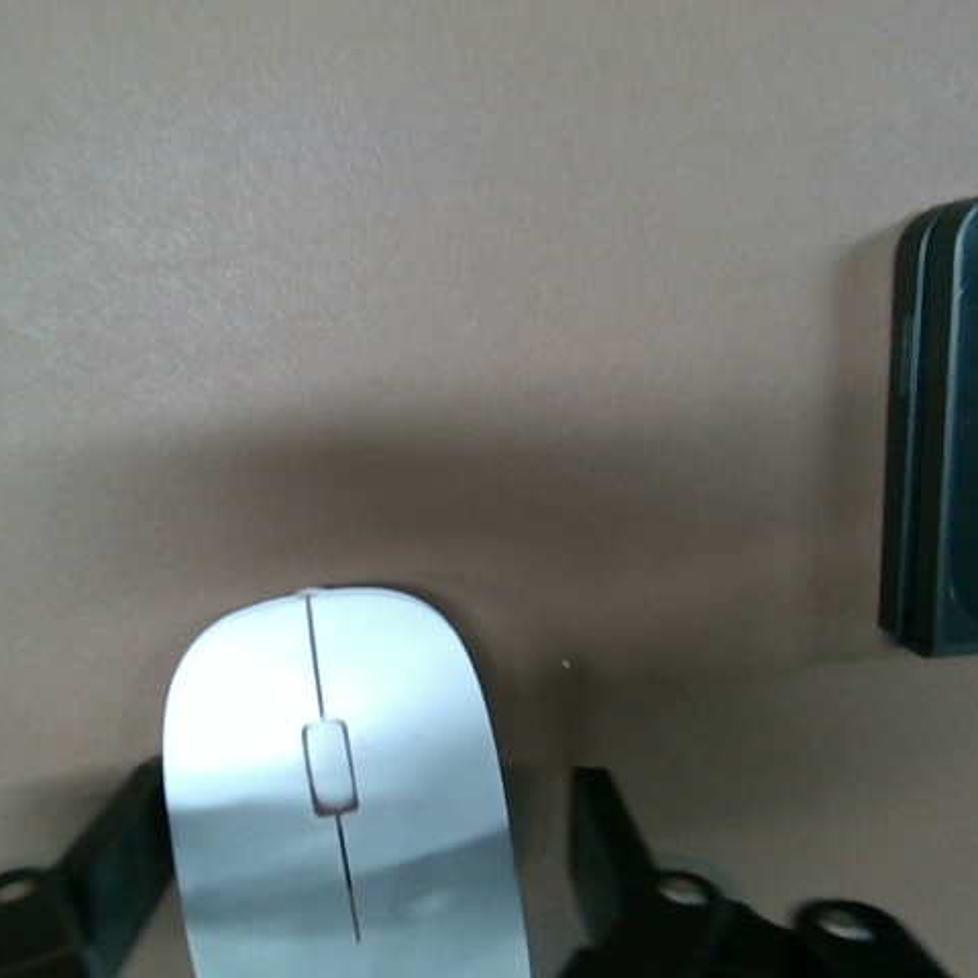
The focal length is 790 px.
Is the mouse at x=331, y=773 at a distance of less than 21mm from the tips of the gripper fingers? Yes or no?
No.
